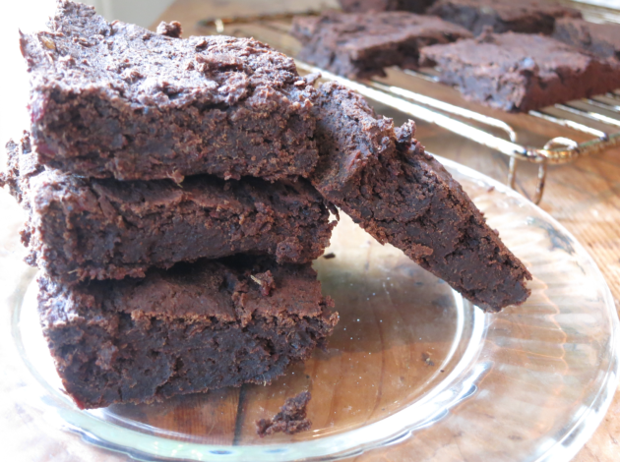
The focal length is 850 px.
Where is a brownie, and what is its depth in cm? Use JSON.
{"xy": [180, 330], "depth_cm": 17.5}
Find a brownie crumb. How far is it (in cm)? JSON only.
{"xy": [287, 417], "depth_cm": 17.4}
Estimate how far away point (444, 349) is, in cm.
19.6
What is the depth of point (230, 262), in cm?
19.0
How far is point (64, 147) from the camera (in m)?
0.159
